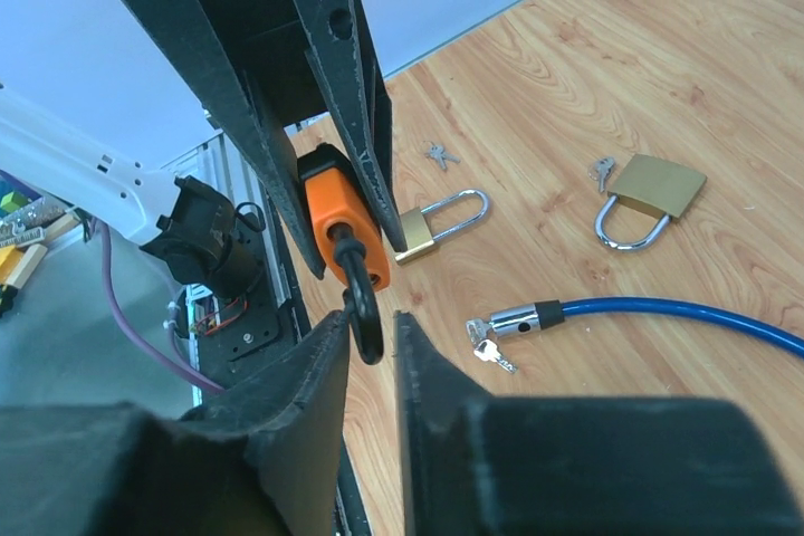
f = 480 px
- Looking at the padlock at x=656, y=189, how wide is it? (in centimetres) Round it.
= 6
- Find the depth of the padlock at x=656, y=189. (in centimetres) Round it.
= 43
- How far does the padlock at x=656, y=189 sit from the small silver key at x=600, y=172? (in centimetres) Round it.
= 6
